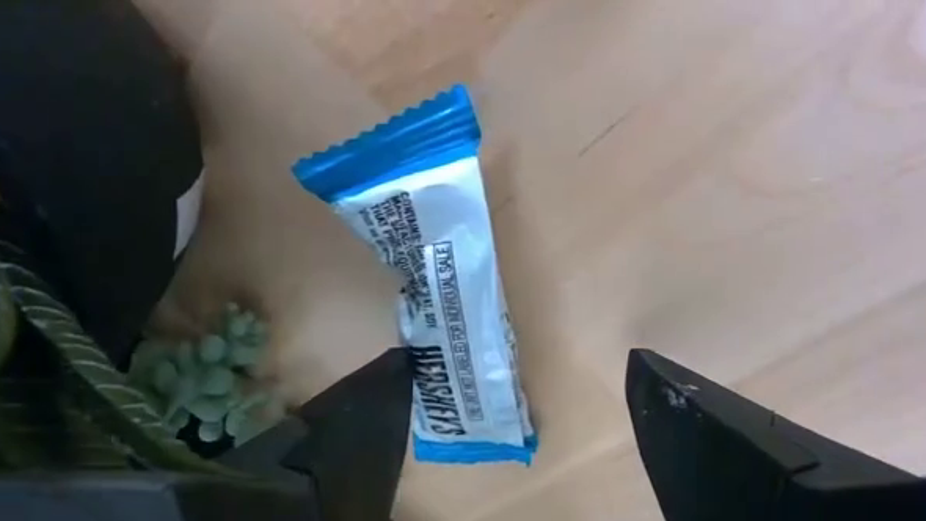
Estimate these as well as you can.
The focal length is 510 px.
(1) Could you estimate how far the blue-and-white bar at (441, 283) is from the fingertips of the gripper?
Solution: 2.8 centimeters
